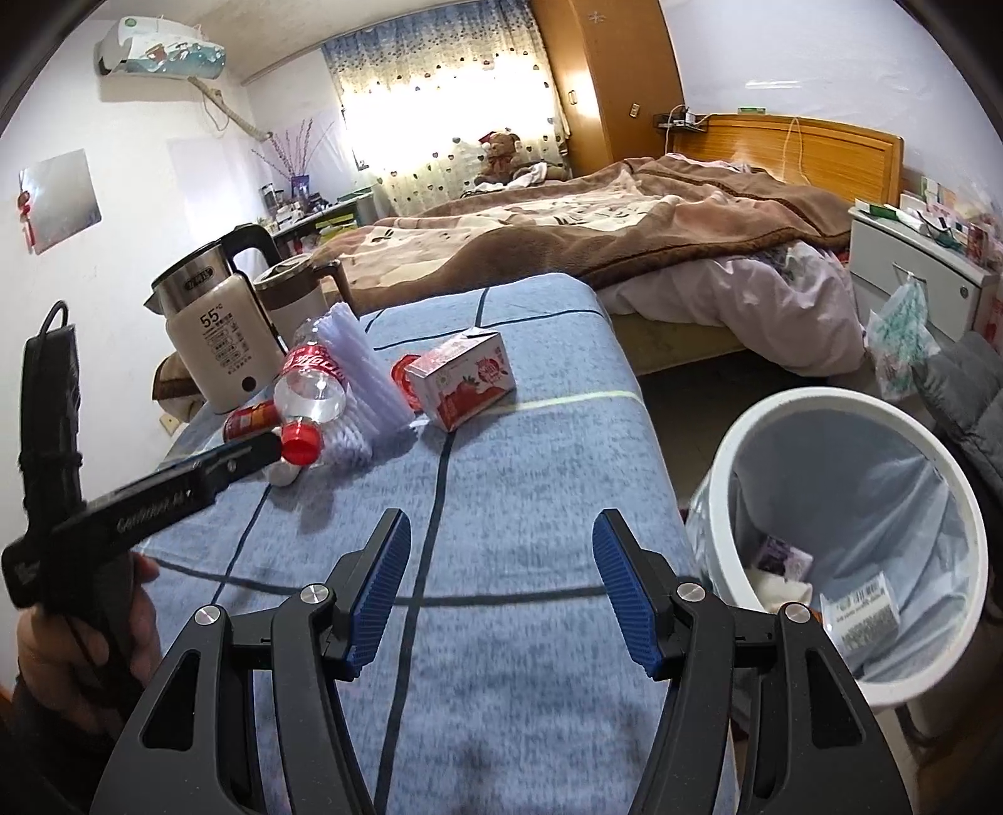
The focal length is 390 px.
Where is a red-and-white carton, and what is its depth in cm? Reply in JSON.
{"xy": [464, 375], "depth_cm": 28.3}
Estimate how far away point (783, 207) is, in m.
0.71
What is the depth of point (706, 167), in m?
1.21
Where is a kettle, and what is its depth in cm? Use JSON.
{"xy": [227, 343], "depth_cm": 40.3}
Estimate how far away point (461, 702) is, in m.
0.14
